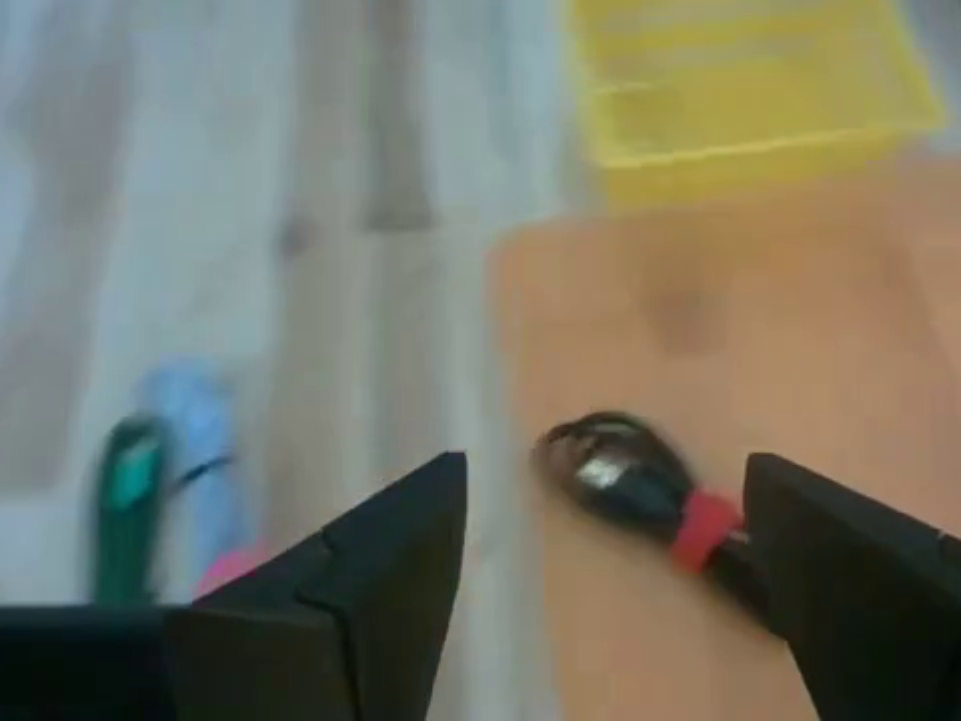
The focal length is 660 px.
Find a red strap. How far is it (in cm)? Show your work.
Position in the image: (711, 517)
Edge pixels: (673, 557), (725, 499)
Apparent size = sqrt((725 - 673)^2 + (557 - 499)^2) = 78 px
Physical size ≈ 2.9 cm
Distance from the camera = focal length * physical size / apparent size = 660 * 2.9 / 78 = 24.5 cm
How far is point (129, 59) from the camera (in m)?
0.38
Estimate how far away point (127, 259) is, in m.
0.32
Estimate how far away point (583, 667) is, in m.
0.25
